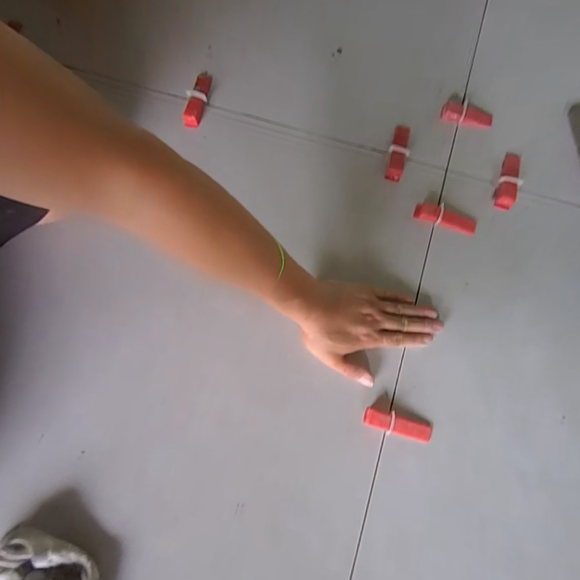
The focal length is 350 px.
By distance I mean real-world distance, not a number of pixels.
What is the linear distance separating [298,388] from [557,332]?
13.97 inches

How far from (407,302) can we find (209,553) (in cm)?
39.6

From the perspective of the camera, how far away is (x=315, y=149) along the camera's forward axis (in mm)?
531

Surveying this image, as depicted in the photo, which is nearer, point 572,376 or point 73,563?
point 73,563

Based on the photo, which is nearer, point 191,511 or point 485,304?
point 191,511

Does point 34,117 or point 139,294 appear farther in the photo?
point 139,294

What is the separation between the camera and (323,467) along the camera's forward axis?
437 mm

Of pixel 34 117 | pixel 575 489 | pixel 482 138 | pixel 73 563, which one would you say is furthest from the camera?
pixel 482 138

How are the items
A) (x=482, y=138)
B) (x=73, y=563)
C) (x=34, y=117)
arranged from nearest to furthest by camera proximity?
(x=34, y=117) → (x=73, y=563) → (x=482, y=138)

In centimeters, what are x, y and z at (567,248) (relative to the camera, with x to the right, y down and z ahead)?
(38.9, -5.7, 50.6)

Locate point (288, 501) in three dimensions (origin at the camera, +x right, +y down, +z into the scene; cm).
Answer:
(-0.2, 26.2, 42.5)

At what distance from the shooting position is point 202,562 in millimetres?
411

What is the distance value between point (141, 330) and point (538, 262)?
56.0 centimetres

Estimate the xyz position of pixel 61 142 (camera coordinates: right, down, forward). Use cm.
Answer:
(-13.6, -8.7, 21.3)

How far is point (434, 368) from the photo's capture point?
0.468 m

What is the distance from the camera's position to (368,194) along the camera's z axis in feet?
1.763

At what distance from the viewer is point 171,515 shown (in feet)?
1.362

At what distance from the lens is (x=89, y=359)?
18.16 inches

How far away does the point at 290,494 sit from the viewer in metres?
0.428

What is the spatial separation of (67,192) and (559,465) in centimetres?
59.4

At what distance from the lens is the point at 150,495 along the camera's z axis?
0.417 m

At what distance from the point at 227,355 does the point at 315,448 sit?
16.8 cm

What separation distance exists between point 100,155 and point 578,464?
1.969ft
